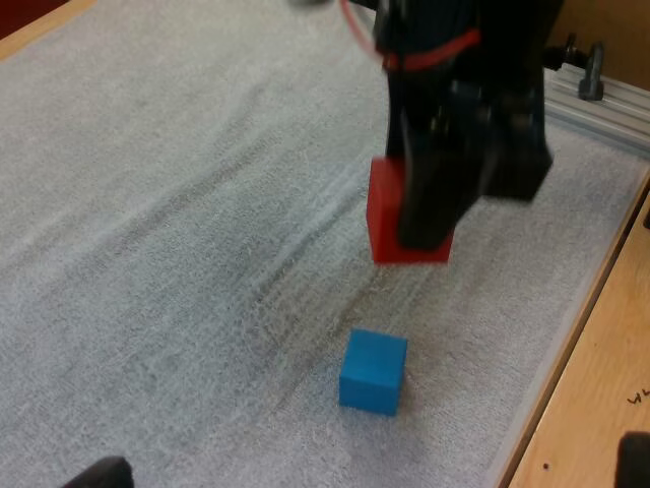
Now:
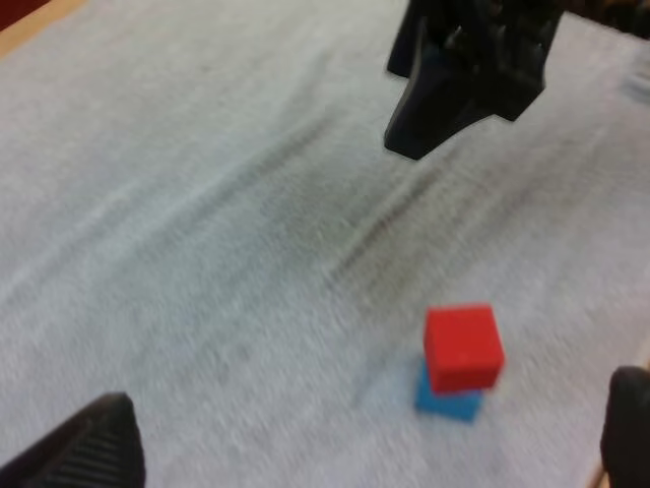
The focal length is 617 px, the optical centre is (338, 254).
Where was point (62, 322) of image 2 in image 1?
out of view
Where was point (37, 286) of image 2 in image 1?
out of view
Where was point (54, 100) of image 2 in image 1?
out of view
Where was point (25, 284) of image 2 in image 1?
out of view
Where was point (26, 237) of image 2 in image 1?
out of view
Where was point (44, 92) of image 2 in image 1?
out of view
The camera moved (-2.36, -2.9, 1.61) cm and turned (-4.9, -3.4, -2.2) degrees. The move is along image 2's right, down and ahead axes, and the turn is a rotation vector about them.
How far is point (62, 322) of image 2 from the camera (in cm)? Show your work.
Same point in image 1: out of view, so can't triangulate
Estimated depth ≈ 38.9 cm
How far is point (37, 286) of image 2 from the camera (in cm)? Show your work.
Same point in image 1: out of view, so can't triangulate
Estimated depth ≈ 40.9 cm
